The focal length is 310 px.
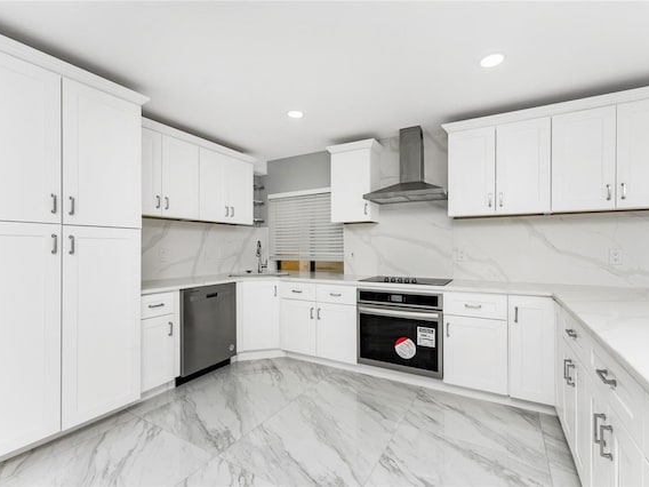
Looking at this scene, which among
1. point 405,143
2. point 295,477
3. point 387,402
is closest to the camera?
point 295,477

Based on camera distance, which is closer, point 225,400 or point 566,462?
point 566,462

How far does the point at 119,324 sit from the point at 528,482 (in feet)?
8.57

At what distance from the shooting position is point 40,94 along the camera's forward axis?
1.81 m

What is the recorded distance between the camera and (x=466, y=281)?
9.23 ft

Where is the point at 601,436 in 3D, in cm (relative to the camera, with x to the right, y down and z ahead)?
(102, 71, 111)

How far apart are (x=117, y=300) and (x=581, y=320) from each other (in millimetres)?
2682

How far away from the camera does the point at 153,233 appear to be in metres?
3.17

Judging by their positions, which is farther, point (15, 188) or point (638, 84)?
point (638, 84)

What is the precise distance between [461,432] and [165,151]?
10.7ft

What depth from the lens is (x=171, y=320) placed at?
104 inches

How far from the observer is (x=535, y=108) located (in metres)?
2.39

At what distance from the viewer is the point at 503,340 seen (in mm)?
2282

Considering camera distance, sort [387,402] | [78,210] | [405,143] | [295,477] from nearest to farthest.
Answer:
[295,477] < [78,210] < [387,402] < [405,143]

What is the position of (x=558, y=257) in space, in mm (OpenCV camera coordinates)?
(2006, 122, 2584)

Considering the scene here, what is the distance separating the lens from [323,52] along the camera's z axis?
1903mm

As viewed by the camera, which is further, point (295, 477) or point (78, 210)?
point (78, 210)

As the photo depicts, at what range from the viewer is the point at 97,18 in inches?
65.2

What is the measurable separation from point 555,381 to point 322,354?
6.34 feet

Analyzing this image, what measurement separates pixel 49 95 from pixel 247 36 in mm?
1192

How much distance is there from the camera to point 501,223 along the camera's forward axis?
111 inches

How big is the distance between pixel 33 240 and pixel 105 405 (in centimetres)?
114

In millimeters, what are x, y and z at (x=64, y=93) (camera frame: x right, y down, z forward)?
(-1545, -896, 1901)
